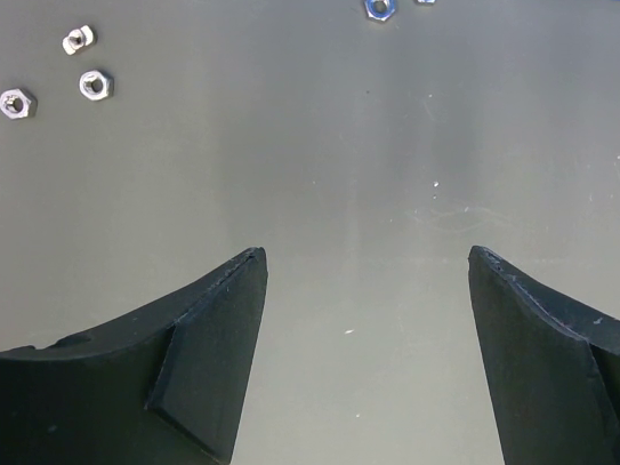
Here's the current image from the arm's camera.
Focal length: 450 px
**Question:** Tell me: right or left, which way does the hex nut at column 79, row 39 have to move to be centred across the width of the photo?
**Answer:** Right.

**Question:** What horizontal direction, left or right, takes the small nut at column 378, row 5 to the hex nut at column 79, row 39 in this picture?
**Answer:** Left.

